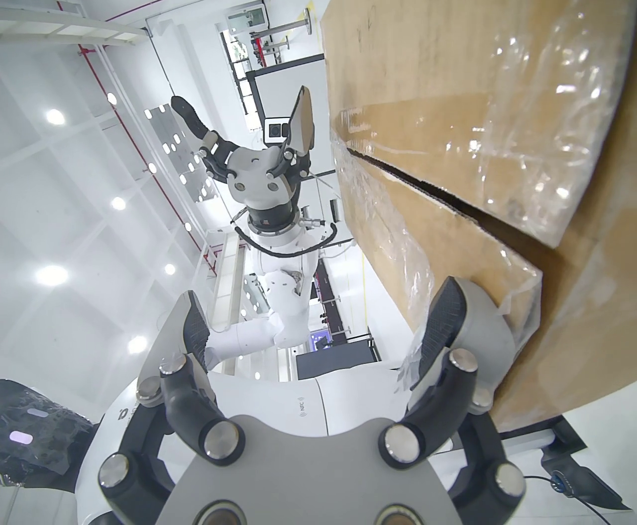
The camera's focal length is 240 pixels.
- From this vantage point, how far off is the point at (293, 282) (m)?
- 0.408 m, roughly.
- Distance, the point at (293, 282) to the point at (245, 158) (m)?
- The distance is about 0.210 m.
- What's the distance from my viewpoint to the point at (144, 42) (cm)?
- The point at (144, 42) sits about 434.4 cm away.
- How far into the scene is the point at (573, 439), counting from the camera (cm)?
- 47.8 cm.
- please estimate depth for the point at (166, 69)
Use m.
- About 4.667 m from the camera.
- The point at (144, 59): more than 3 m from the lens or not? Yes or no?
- yes
